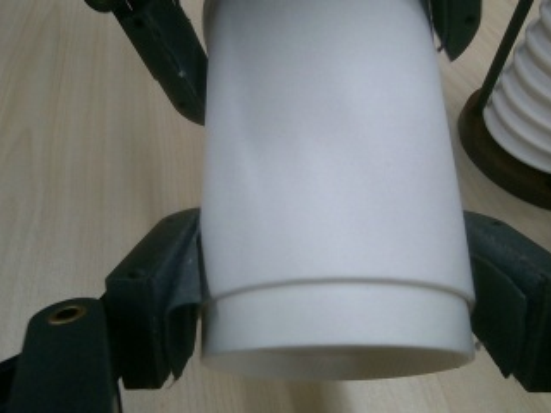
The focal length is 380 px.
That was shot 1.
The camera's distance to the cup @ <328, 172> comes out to 6.6 cm.
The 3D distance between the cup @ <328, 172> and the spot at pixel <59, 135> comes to 19.9 cm.
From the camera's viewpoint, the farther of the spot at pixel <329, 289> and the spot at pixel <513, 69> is the spot at pixel <513, 69>.
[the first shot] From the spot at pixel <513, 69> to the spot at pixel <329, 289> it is 20.3 cm.
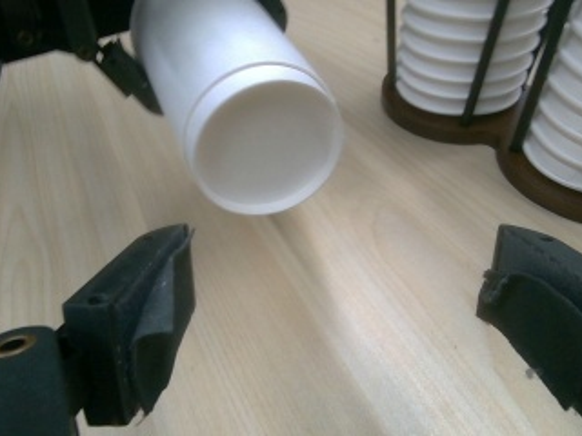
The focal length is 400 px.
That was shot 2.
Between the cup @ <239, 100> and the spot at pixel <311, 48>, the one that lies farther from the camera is the spot at pixel <311, 48>.
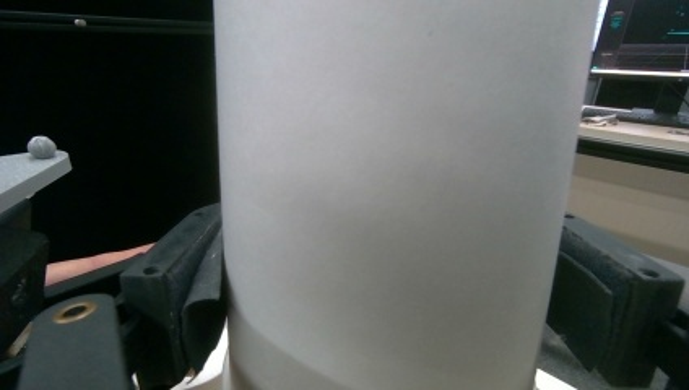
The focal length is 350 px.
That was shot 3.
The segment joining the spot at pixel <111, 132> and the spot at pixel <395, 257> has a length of 117.5 cm.
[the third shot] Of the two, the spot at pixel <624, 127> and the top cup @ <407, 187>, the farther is the spot at pixel <624, 127>.
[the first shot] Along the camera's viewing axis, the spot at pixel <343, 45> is 7.3 cm out.
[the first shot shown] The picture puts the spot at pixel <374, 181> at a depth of 6.6 cm.
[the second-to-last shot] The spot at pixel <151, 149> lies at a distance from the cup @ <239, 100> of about 16.7 cm.
